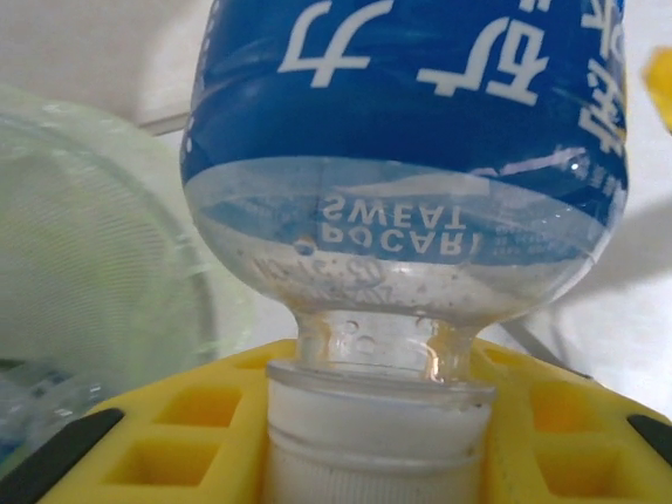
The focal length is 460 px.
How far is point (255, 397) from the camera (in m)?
0.069
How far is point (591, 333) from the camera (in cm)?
69.4
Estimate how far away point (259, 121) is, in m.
0.065
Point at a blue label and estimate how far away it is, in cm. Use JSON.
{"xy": [405, 72], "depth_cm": 5.9}
